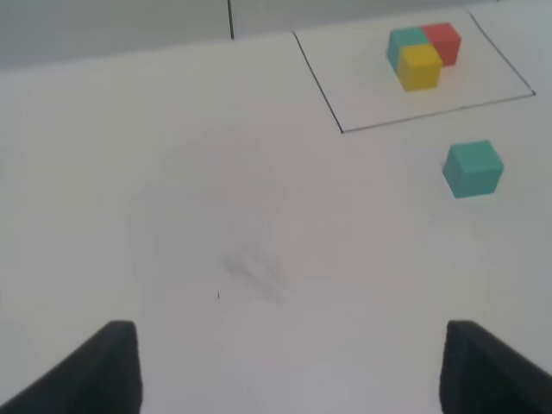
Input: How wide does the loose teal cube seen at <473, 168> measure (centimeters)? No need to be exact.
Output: 6cm
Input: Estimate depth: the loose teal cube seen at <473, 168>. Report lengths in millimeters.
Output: 518mm
